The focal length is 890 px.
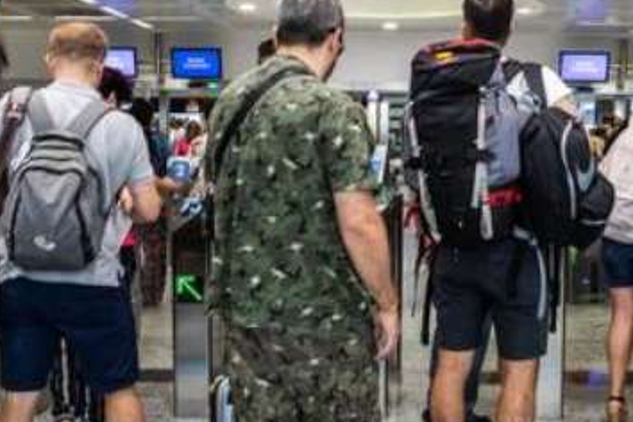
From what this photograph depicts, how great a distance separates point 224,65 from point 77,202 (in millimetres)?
12781

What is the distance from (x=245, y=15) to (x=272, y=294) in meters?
11.7

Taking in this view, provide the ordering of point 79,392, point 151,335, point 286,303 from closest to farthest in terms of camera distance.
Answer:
point 286,303
point 79,392
point 151,335

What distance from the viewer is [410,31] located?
48.0 ft

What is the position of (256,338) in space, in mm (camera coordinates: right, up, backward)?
(-134, -297, -2123)

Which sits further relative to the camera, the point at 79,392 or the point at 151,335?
the point at 151,335

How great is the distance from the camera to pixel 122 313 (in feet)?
9.04

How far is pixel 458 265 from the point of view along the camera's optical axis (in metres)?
2.62

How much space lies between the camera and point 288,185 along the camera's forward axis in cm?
205

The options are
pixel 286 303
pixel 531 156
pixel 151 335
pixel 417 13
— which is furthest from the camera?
pixel 417 13

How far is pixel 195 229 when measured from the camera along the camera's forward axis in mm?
4015

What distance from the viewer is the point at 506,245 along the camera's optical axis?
2559 millimetres

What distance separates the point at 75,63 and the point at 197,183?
77.2 inches

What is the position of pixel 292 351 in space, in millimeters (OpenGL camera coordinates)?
(-51, -323, -2091)

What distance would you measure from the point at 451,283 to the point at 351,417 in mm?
689

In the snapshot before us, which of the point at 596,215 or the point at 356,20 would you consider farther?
the point at 356,20

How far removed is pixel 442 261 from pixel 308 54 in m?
0.84

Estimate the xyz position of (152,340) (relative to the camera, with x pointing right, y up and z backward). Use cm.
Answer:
(-97, -78, -562)

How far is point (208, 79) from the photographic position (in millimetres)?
14421

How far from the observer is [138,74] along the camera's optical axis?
576 inches

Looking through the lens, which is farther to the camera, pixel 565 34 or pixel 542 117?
pixel 565 34

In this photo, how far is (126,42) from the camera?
1522 centimetres

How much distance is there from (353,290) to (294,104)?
1.49ft
